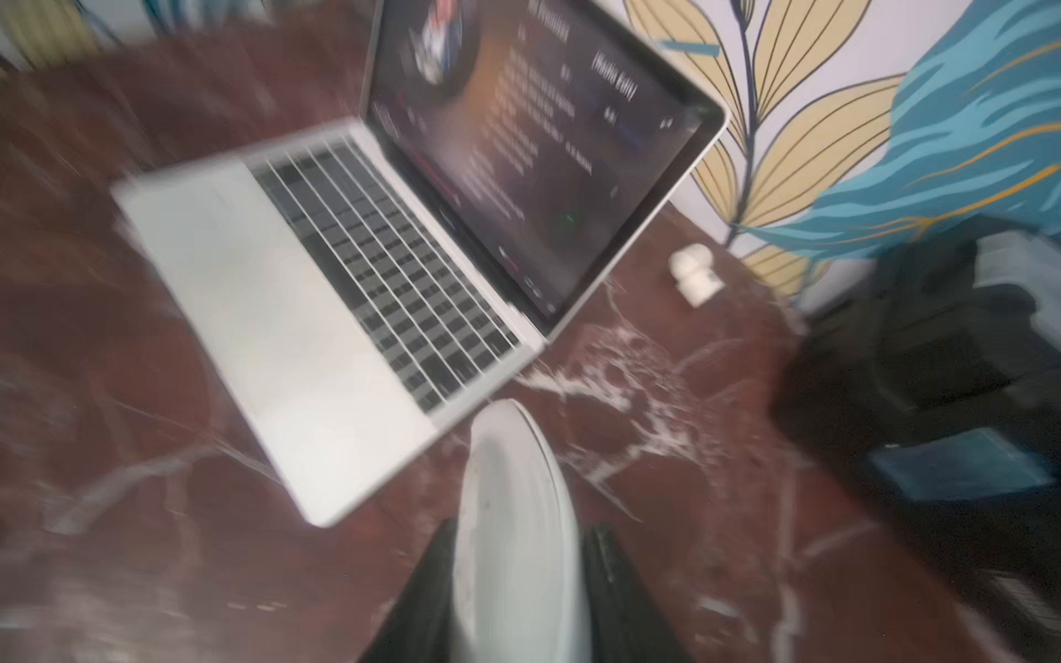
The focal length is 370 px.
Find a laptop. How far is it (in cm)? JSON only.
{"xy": [377, 256], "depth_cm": 33.5}
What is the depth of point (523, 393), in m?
0.325
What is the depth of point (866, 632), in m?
0.314
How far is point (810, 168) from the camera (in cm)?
40.3
